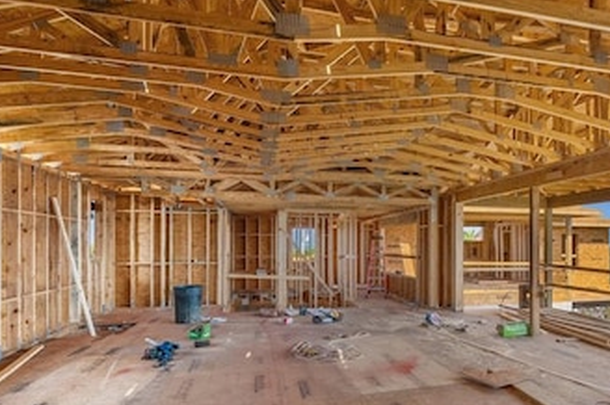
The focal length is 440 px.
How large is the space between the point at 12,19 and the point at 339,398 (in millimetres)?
5365

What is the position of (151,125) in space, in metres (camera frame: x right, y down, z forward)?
(-2.02, -1.02, 6.62)

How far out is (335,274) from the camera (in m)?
13.5

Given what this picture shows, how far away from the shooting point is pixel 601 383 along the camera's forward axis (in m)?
4.82

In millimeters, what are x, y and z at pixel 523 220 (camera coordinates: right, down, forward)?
(8449, 709, 15647)

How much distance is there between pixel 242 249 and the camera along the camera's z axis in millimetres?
14800

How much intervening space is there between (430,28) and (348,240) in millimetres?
7801

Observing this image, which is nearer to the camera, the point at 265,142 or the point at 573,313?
the point at 265,142

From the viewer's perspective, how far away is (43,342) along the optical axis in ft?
28.3

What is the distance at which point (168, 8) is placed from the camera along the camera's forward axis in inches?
137

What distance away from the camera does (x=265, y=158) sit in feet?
26.9

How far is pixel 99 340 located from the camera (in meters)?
8.72

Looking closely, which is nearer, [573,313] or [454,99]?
[454,99]

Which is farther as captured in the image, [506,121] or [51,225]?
[51,225]

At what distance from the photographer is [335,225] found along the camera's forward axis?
13.7m

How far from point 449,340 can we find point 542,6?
20.2 feet

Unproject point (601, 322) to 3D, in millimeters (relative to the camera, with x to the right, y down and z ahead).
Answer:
(6617, 2673, 8611)

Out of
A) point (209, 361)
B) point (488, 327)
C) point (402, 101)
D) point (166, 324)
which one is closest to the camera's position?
point (402, 101)

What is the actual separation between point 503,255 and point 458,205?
7.72m

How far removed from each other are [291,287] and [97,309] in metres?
5.18

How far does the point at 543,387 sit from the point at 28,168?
9022 mm

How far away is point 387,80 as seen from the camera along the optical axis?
5819 mm

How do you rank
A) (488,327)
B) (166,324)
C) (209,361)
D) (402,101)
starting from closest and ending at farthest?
(402,101), (209,361), (488,327), (166,324)
